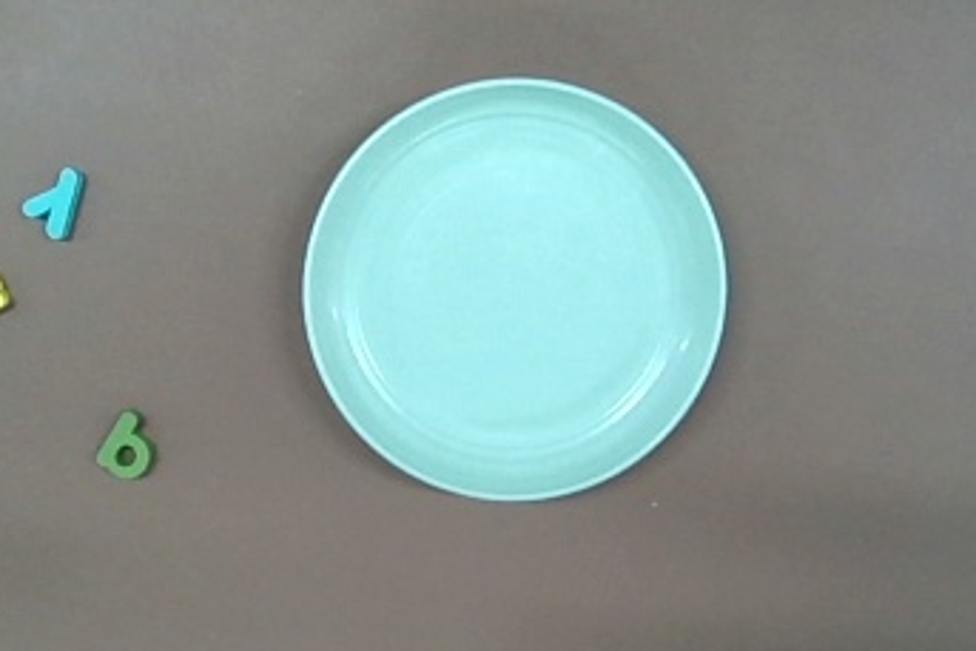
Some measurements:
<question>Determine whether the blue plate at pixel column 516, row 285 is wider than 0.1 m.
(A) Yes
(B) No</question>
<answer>(A) Yes</answer>
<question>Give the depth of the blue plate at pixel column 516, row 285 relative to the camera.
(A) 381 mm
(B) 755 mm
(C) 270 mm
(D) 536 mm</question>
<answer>(D) 536 mm</answer>
